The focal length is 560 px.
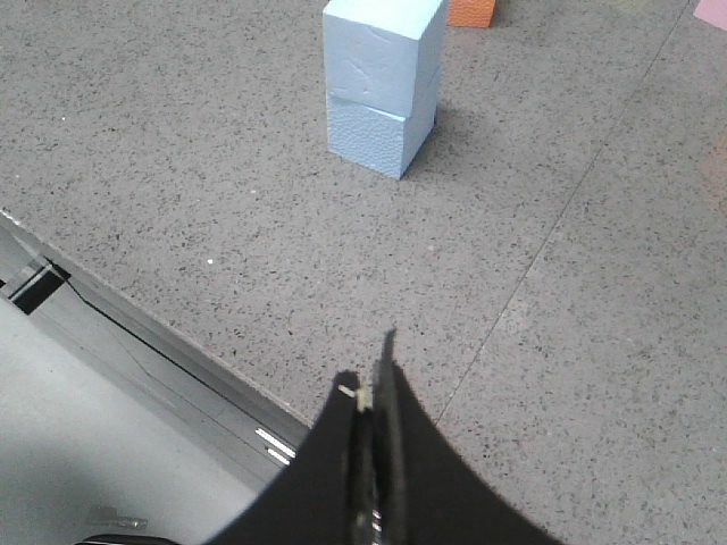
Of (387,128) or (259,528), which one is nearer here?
(259,528)

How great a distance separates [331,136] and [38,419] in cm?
108.4

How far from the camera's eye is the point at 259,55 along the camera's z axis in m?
0.479

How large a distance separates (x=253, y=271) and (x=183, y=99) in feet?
0.571

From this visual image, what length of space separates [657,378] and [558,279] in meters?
0.081

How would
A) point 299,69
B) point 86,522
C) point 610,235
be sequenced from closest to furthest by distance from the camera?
point 610,235
point 299,69
point 86,522

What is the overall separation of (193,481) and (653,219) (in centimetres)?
99.9

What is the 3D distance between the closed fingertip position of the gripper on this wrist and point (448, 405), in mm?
218

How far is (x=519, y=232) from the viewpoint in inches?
15.25

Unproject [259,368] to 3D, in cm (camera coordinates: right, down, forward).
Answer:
(-6.0, 6.5, 33.2)

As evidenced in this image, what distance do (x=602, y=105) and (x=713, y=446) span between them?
27.0 centimetres

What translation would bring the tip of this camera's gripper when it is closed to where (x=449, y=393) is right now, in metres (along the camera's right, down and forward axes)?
(0.049, 0.046, 0.210)

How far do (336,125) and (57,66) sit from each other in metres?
0.252

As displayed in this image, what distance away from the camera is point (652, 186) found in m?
0.412

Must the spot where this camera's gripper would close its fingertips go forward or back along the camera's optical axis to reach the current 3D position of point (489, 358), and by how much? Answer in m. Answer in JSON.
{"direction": "forward", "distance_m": 0.222}

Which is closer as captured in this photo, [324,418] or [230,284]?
[324,418]

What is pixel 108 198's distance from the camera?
39.6 centimetres

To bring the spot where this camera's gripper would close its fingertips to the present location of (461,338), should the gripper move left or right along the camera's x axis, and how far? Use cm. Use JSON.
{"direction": "right", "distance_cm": 6.0}

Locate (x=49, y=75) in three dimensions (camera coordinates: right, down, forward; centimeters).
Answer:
(-25.3, -15.0, 46.0)

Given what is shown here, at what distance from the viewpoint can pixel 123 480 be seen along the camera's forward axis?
1.107 meters

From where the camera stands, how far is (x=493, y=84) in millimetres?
467

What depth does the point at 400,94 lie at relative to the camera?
0.345m

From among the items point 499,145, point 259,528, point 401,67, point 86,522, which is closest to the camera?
point 259,528

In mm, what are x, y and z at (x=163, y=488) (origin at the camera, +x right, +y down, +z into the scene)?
(-383, 447, 1098)

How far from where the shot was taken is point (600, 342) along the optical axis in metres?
0.345

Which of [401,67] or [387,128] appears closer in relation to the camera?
[401,67]

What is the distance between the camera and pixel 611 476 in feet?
0.999
